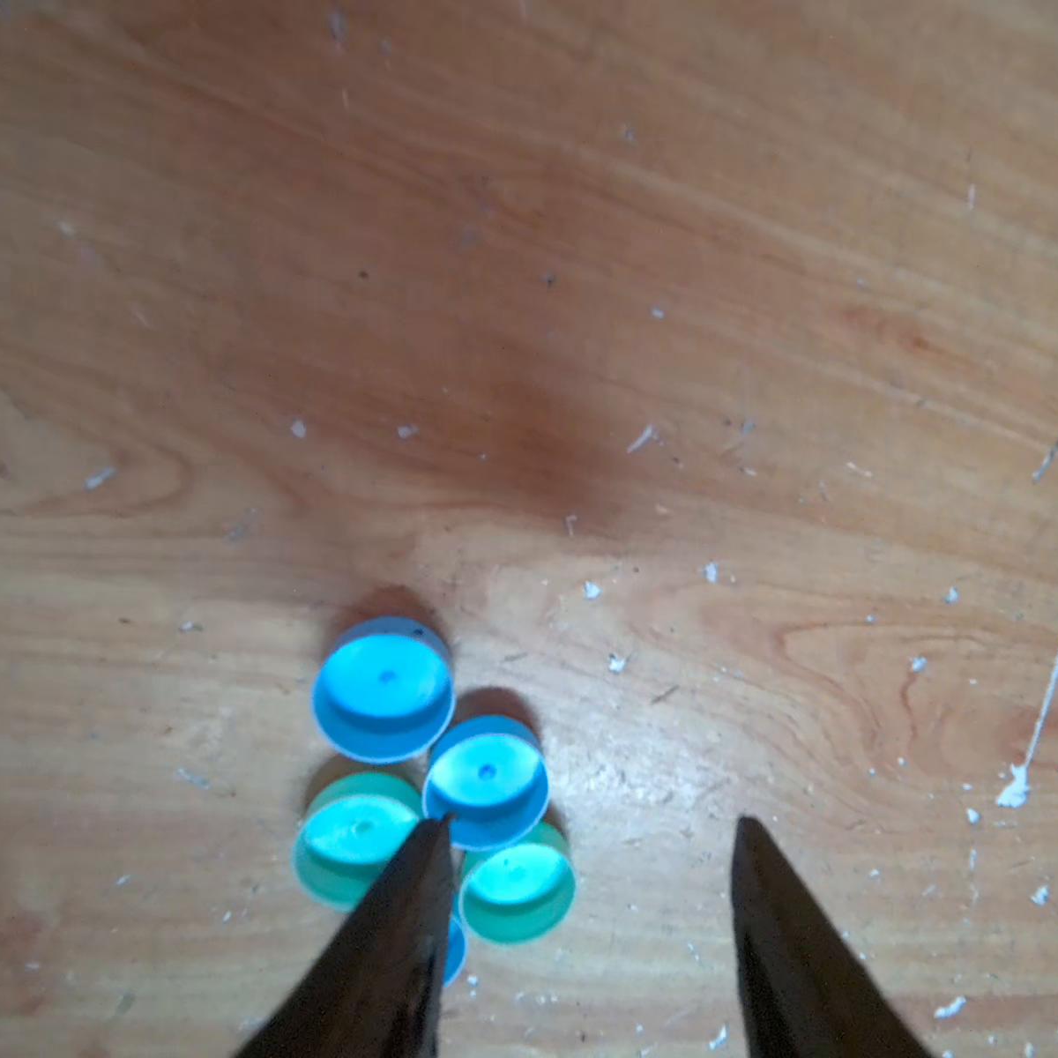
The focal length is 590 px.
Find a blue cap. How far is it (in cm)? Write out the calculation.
Pixel: (383, 703)
Opposite edges: (344, 753), (430, 630)
Size in pixels = √((430 - 344)² + (753 - 630)²) = 150 px
Real size ≈ 2.9 cm
Distance from the camera = focal length · real size / size in pixels = 590 · 2.9 / 150 = 11.4 cm
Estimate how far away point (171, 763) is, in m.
0.117
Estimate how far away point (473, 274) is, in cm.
10.6
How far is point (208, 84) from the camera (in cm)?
9.1
